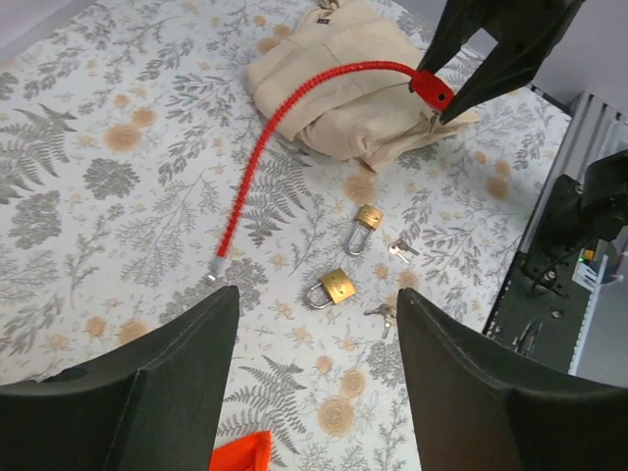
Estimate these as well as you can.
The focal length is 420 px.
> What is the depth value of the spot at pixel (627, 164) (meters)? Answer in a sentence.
Measured from the camera, the spot at pixel (627, 164) is 0.488 m away.
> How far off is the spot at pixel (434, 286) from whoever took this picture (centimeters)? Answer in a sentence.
Measured from the camera, the spot at pixel (434, 286) is 55.0 cm away.
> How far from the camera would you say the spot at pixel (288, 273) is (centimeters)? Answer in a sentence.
Along the camera's viewing axis, the spot at pixel (288, 273) is 51.8 cm out.
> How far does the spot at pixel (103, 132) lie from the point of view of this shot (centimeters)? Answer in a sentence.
The distance from the camera to the spot at pixel (103, 132) is 53.9 cm.
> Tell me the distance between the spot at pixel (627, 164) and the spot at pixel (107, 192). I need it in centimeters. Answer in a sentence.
A straight line from the spot at pixel (627, 164) to the spot at pixel (107, 192) would be 62.2 cm long.
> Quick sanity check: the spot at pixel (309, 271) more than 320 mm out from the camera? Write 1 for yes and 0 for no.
1
